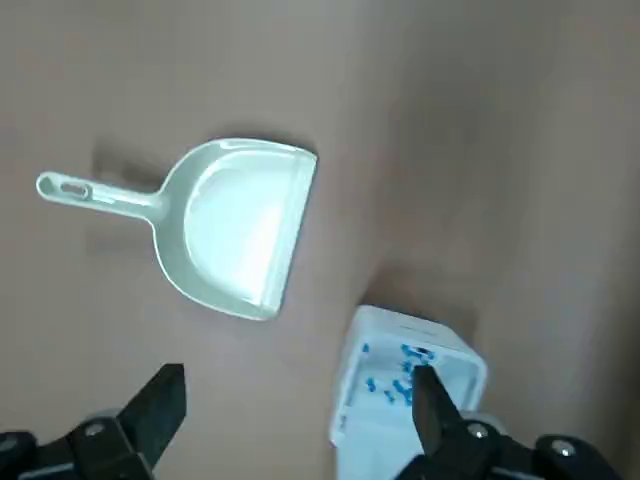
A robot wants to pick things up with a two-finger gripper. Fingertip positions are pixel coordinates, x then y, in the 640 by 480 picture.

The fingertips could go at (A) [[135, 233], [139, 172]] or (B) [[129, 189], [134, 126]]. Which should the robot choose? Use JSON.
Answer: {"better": "A", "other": "finger_hits_object"}

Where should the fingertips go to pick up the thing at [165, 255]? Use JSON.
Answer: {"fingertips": [[136, 230], [153, 177]]}

